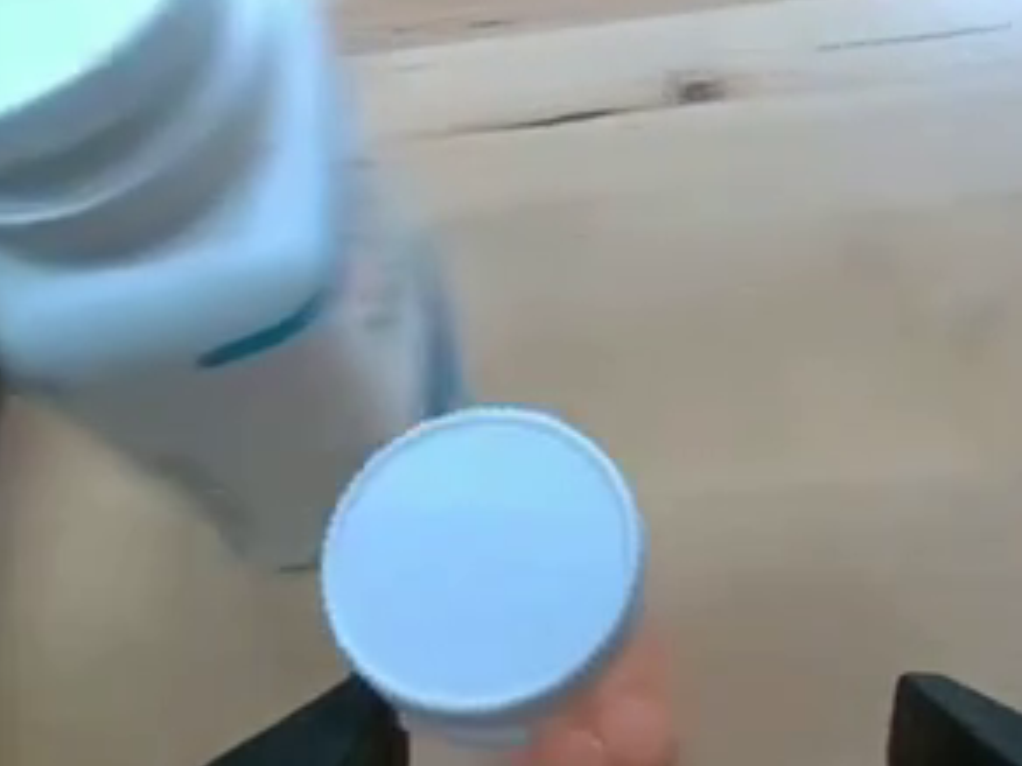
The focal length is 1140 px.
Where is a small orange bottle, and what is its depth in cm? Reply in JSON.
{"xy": [491, 589], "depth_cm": 8.9}
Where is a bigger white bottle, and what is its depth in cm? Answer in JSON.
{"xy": [124, 173], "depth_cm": 9.9}
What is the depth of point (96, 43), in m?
0.09
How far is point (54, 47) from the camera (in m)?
0.09
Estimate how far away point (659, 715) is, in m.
0.14
